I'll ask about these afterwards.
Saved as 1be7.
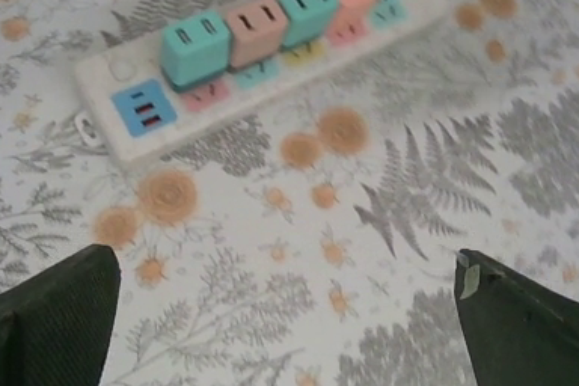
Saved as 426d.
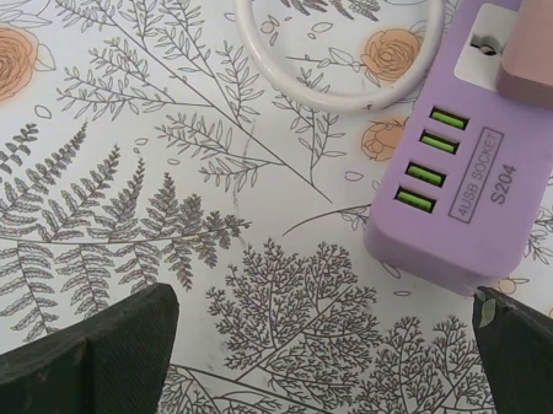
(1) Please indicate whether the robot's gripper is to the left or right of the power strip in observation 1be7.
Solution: right
